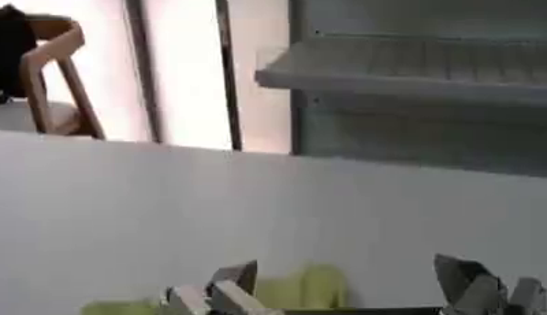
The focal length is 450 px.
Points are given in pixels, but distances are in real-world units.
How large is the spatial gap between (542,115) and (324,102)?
2.034ft

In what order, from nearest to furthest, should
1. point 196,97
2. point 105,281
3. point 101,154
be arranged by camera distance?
point 105,281
point 101,154
point 196,97

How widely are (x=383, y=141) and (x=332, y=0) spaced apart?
16.98 inches

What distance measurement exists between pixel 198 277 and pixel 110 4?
175.2 cm

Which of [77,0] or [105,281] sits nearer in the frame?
[105,281]

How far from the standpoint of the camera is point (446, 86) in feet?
2.894

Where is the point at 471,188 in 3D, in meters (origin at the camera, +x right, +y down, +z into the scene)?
(0.174, 0.027, 0.378)

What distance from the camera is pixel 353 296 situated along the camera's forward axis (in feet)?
0.886

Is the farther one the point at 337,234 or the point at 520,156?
the point at 520,156

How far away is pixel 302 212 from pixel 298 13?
105.2 centimetres

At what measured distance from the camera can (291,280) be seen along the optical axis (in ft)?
0.951

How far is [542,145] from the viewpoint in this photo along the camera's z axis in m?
1.192

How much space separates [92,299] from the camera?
0.957ft

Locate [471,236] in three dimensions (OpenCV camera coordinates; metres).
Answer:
(0.145, 0.058, 0.315)

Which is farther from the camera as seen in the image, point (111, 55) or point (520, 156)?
point (111, 55)

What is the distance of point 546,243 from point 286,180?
0.221 m

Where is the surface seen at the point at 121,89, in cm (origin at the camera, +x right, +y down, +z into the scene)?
(-61.4, -27.5, 197.4)

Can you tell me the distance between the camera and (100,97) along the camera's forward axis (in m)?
2.029

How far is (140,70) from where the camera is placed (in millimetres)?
1853

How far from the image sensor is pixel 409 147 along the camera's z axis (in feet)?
4.366

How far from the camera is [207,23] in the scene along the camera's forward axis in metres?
1.681

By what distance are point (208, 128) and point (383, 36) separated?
2.826ft

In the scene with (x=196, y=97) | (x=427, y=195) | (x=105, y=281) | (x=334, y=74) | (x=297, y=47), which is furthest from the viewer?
(x=196, y=97)
